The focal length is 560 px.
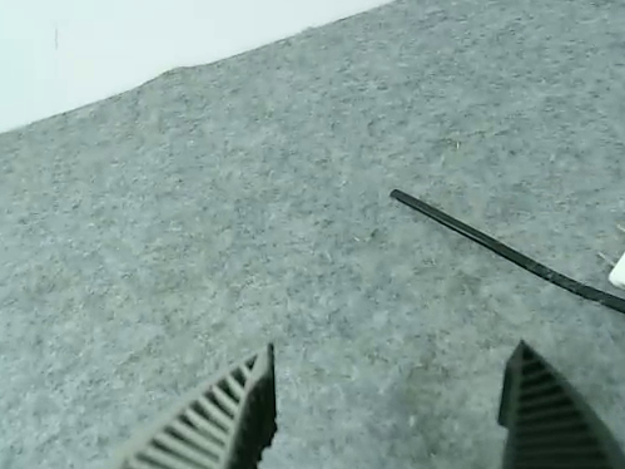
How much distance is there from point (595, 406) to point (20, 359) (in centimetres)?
25.1

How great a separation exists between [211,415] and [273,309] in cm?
15.1

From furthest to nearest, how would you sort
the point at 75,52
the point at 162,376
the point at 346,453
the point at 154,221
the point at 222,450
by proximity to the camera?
1. the point at 75,52
2. the point at 154,221
3. the point at 162,376
4. the point at 346,453
5. the point at 222,450

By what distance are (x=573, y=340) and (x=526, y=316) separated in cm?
1.8

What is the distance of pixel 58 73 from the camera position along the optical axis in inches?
16.77

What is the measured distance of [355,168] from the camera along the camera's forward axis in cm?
30.0

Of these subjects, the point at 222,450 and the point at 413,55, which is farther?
the point at 413,55

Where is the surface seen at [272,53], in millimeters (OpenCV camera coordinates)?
(-29, -130, 415)

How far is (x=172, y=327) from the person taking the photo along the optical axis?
25.9 centimetres

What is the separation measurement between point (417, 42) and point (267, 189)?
5.87 inches

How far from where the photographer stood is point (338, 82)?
36.4 centimetres

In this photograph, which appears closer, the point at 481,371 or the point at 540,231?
the point at 481,371

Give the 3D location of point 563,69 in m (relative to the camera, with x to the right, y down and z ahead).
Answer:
(0.136, -0.089, 0.307)

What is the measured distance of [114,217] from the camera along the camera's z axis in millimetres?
332

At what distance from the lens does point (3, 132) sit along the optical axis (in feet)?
1.476

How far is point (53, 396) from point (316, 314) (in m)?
0.123

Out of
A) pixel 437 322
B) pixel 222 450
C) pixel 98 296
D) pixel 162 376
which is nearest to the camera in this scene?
pixel 222 450

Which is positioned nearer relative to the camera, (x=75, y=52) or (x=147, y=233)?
(x=147, y=233)

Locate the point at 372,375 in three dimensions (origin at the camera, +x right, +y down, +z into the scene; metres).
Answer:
(0.023, 0.054, 0.212)

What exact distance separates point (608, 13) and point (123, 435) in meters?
0.342

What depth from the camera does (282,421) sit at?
0.210 meters

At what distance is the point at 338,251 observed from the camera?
0.859 ft

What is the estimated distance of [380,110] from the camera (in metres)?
0.330
